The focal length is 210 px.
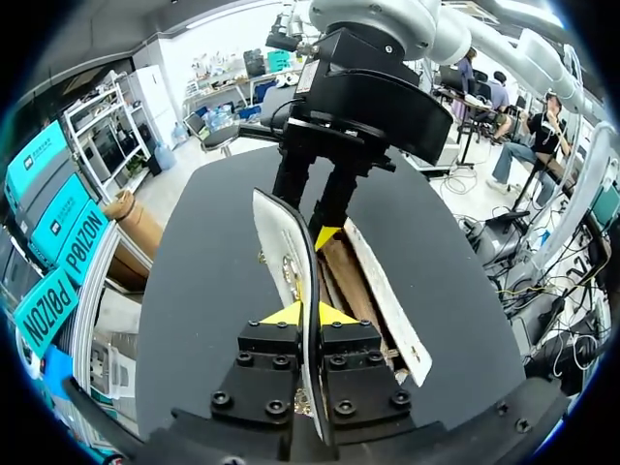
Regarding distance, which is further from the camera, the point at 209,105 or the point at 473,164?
the point at 209,105

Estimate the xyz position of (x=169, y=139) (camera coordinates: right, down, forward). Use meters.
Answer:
(-2.855, -1.832, 3.142)

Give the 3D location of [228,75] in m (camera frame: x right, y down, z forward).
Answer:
(-1.945, -3.700, 3.560)

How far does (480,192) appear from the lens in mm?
1445

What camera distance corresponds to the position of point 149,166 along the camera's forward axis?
261.0 cm

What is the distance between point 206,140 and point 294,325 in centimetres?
173.1

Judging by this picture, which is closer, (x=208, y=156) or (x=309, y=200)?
(x=309, y=200)

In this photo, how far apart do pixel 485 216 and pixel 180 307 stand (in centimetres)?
200.0

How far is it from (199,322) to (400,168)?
0.568 metres

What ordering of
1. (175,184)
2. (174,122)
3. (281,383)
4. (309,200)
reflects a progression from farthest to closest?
(174,122), (175,184), (309,200), (281,383)

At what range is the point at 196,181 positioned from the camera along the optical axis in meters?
0.590

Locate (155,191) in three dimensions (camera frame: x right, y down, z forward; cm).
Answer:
(-227.3, -57.4, 235.7)

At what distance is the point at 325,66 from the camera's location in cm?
8.4

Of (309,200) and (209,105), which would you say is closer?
(309,200)

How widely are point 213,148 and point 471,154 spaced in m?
2.838

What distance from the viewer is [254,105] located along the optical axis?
11.790 feet

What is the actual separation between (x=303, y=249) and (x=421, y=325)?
24.1 centimetres

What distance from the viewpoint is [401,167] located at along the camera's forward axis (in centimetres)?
48.5

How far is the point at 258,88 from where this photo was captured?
140.22 inches

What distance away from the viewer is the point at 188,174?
2.416m

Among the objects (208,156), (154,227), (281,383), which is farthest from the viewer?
(208,156)

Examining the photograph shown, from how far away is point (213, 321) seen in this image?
28.7 centimetres

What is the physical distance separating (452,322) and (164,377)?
481 millimetres
